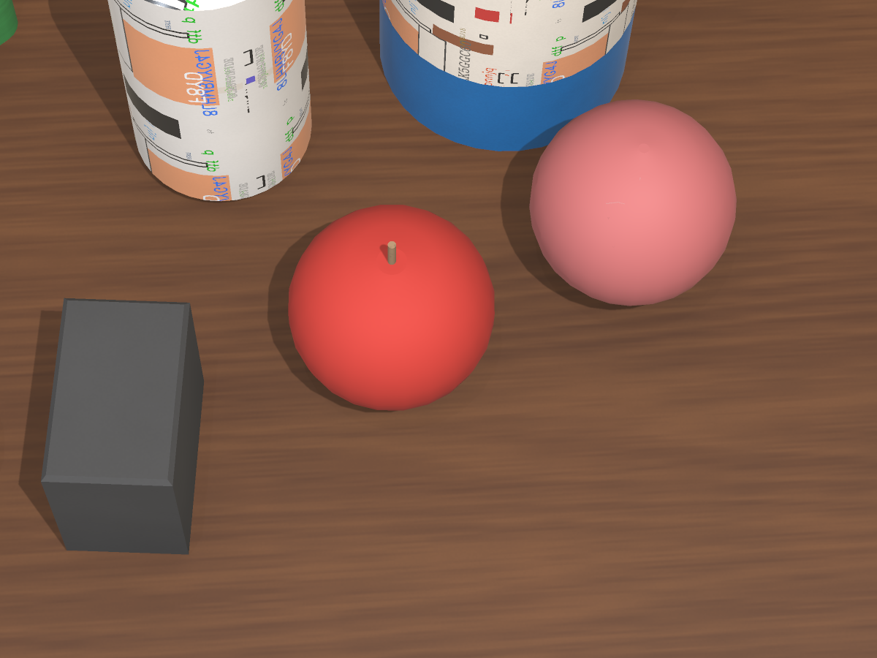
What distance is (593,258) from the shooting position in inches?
25.61

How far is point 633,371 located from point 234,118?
0.154m

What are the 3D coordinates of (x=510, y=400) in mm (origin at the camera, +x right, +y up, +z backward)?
(23, -23, -678)

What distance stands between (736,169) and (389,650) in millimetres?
210

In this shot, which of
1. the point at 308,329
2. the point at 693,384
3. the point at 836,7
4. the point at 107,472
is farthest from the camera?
the point at 836,7

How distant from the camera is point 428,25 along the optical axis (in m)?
0.672

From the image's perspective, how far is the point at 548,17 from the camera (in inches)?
25.71

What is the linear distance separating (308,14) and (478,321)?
0.534 feet

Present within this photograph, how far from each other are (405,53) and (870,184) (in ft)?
0.548

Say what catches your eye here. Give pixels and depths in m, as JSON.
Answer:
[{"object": "block", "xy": [124, 426], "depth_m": 0.607}]

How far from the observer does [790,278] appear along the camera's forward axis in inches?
27.59

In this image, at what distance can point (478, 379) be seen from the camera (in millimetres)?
681

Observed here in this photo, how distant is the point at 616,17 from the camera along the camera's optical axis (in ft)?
2.223

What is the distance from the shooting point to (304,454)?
0.668m

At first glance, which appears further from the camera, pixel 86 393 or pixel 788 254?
pixel 788 254

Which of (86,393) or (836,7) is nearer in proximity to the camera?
(86,393)

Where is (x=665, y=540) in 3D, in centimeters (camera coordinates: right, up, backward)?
(7.2, -6.7, -65.7)

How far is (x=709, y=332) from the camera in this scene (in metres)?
0.691
